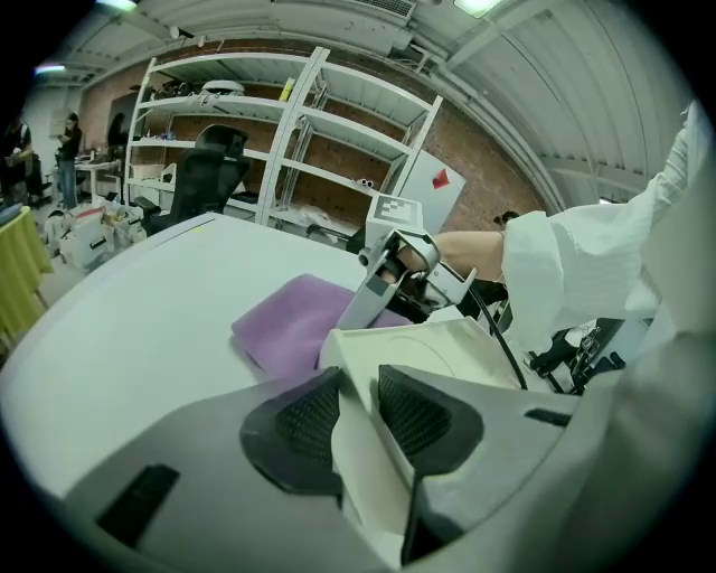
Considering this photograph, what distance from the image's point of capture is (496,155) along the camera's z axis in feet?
5.456

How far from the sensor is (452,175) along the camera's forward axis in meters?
1.255

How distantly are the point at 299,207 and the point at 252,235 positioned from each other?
153.9cm

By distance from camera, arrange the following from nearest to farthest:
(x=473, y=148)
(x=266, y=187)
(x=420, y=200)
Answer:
(x=266, y=187) → (x=420, y=200) → (x=473, y=148)

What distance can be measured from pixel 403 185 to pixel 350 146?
0.854 m

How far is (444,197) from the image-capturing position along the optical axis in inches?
53.92

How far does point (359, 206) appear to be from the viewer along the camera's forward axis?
1.944 m

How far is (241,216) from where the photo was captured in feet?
5.465

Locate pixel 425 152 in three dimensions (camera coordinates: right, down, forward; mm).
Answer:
(560, -1138, 1149)

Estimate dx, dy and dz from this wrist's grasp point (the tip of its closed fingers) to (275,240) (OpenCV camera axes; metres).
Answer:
(-0.224, -0.180, 0.300)

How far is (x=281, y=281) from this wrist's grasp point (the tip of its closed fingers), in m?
0.238

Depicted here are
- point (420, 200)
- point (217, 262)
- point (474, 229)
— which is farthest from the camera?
point (474, 229)

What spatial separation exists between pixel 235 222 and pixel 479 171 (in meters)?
2.859

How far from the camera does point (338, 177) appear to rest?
118.8cm

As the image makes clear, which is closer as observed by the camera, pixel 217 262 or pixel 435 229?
pixel 217 262

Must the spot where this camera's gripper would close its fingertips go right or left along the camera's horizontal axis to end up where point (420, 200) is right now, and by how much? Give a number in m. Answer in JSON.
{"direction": "right", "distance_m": 0.541}

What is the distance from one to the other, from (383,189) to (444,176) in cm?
71.1

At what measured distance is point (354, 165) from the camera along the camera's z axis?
167.9 cm

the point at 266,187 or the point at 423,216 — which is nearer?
the point at 266,187

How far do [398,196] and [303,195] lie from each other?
1.128 metres

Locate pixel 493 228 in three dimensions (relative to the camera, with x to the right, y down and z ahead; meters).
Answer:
(2.225, -0.986, 2.292)

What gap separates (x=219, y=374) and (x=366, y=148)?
6.747 feet

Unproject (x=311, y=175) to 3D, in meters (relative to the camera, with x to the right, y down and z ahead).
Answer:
(-0.531, -1.287, 1.687)

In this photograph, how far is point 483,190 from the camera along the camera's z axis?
1957mm

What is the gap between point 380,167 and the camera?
1.715 metres
